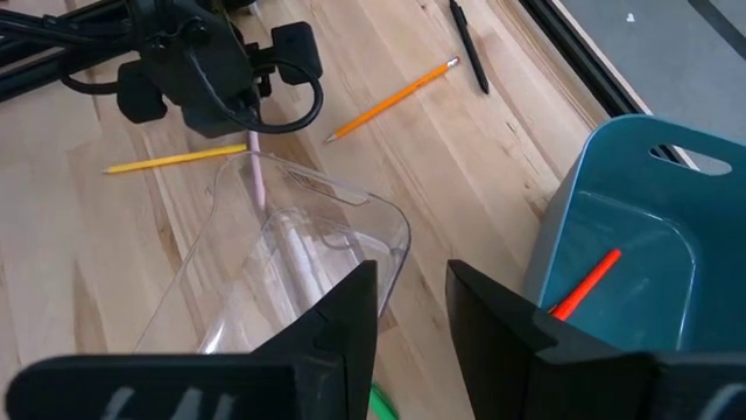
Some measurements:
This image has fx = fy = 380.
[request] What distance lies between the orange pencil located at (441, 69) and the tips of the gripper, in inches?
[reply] Around 15.8 in to the orange pencil located at (441, 69).
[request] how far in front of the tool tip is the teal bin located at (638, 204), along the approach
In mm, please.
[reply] Approx. 273 mm.
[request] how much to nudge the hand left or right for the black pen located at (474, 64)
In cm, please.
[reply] It's 10.4 cm right.
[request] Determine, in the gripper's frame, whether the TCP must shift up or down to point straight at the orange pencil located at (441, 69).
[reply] In the gripper's own frame, the vertical direction toward the orange pencil located at (441, 69) is up.
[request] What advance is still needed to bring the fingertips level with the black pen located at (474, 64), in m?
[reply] I'd say 0.395 m.
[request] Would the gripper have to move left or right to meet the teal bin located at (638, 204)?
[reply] Confirmed: right.
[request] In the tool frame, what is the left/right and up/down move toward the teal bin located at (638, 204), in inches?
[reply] In the end effector's frame, pointing the fingers straight at the teal bin located at (638, 204) calls for a shift of 10.1 in right and 3.0 in down.
